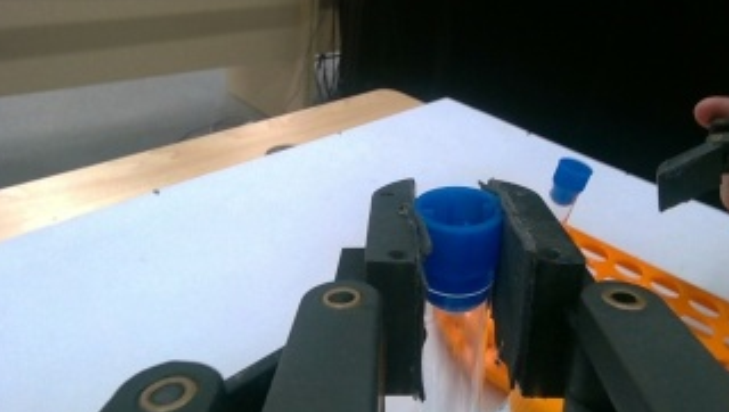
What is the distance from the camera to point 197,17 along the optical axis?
1.628 m

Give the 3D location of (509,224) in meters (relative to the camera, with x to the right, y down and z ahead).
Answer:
(0.027, 0.003, 0.090)

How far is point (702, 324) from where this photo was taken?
0.260 metres

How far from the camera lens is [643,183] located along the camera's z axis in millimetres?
499

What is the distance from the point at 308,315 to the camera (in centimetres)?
6.9

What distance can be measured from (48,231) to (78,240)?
24mm

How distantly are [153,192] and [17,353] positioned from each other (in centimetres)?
16.7

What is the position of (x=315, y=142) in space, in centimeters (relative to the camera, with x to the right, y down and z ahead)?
(-4.9, -6.5, 51.1)

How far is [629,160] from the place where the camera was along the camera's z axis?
1088 mm

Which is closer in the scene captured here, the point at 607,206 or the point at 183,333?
the point at 183,333

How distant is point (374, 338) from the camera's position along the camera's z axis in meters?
0.064

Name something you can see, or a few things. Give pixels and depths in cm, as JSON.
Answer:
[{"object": "blue-capped tube", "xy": [459, 242], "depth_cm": 9.3}]

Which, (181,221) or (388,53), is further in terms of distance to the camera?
(388,53)

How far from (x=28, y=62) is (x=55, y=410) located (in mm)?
1454

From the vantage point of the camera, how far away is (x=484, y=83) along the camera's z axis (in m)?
1.351

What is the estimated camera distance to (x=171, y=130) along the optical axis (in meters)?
2.089

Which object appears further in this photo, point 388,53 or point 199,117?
point 199,117

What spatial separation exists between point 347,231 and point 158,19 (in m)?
1.446
